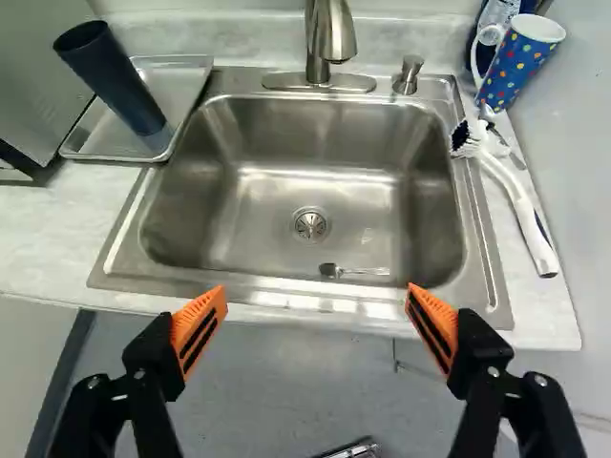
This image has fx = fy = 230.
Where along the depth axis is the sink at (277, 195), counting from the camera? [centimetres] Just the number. 65.3
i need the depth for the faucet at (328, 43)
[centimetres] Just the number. 27.4
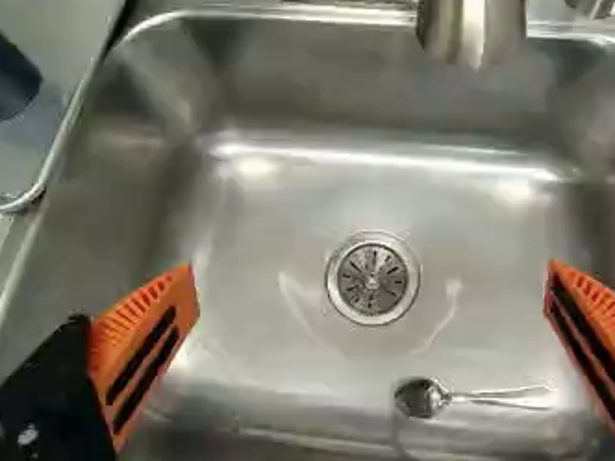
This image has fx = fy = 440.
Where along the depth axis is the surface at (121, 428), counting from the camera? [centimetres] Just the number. 14.7
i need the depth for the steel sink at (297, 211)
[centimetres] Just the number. 58.1
